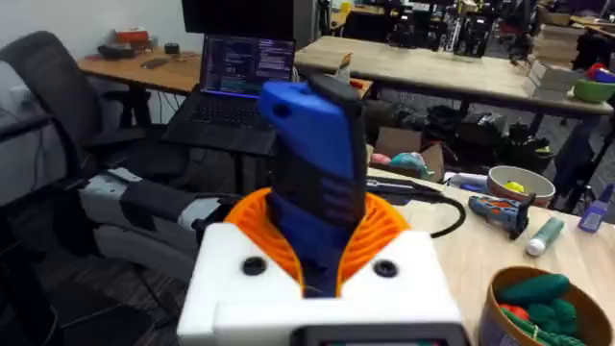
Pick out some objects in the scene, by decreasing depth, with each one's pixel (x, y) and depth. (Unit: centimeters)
1. black office chair: [364, 26], 362.2 cm
2. cardboard box: [135, 34], 210.0 cm
3. cardboard box: [531, 88], 194.6 cm
4. cardboard box: [544, 73], 187.7 cm
5. green bowl: [588, 91], 185.5 cm
6. black office chair: [54, 78], 144.5 cm
7. cardboard box: [390, 142], 117.0 cm
8. black monitor: [231, 65], 113.9 cm
9. black laptop: [221, 112], 109.5 cm
10. wooden bowl: [536, 184], 89.5 cm
11. purple bottle: [592, 217], 74.5 cm
12. green tube: [552, 229], 70.9 cm
13. dark green vegetable: [544, 288], 48.3 cm
14. dark green vegetable: [538, 313], 47.5 cm
15. dark green vegetable: [565, 311], 46.6 cm
16. wooden bowl: [595, 329], 44.5 cm

